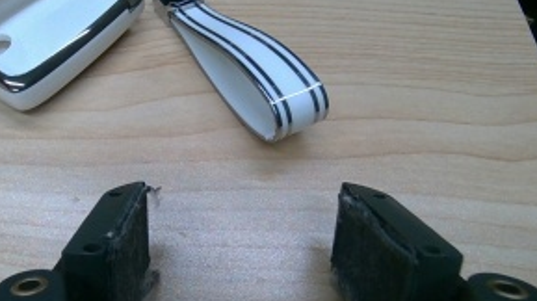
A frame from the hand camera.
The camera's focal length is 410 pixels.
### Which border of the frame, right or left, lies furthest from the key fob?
Right

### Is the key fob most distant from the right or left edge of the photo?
Right

